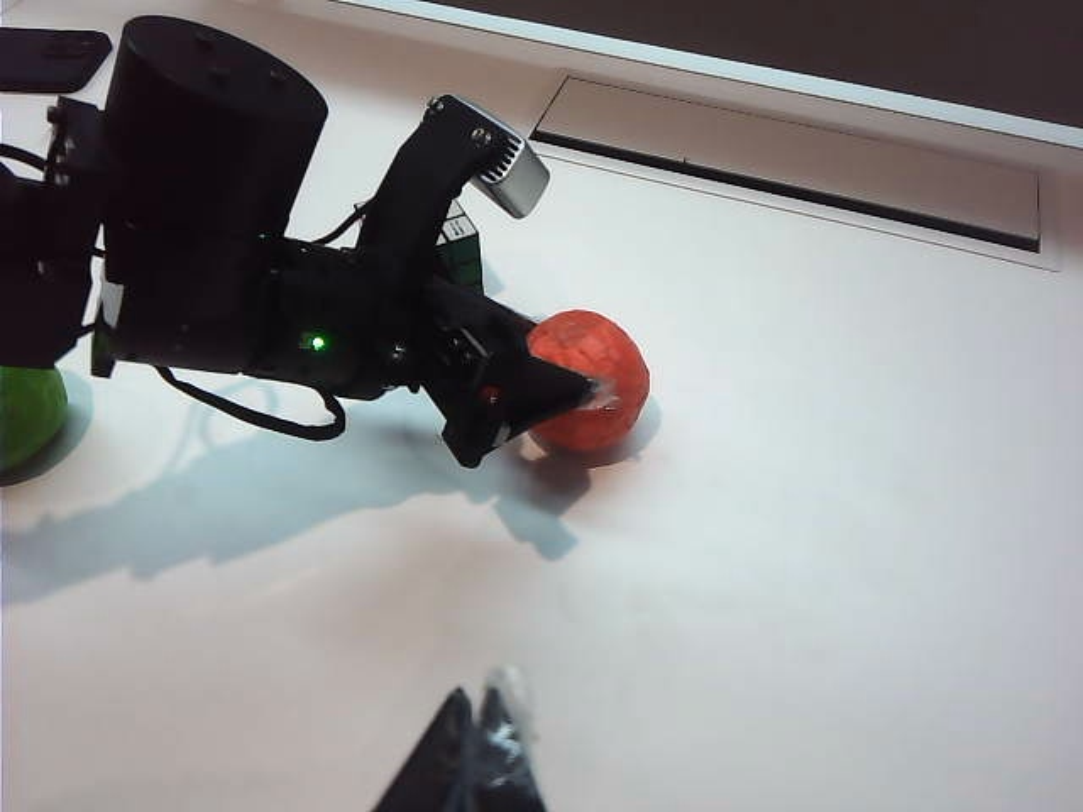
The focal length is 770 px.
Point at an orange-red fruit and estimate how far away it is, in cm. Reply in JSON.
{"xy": [584, 342], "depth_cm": 37.4}
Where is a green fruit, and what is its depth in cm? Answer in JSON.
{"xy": [31, 393], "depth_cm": 38.7}
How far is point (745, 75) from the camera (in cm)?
63.3
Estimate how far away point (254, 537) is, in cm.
38.9
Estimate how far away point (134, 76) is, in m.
0.218
